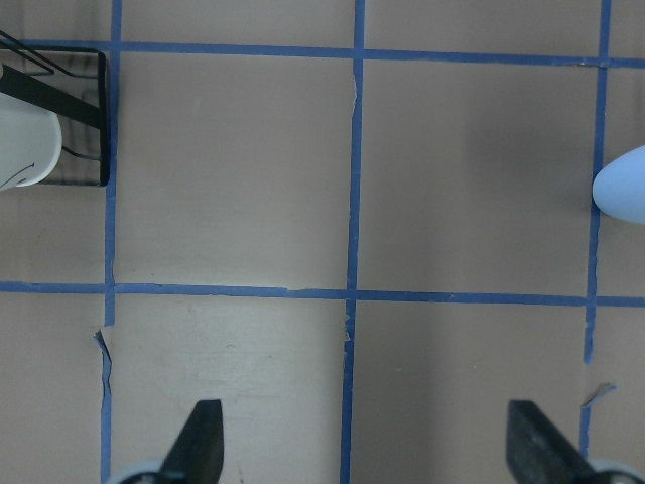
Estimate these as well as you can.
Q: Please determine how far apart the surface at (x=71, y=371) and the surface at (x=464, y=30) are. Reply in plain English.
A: I'd say 52.0 centimeters.
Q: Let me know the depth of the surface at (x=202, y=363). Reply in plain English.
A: Close to 47.1 centimeters.
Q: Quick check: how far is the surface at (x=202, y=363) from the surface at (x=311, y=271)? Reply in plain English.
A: roughly 14.4 centimeters
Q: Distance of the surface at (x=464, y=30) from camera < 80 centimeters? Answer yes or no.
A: Yes
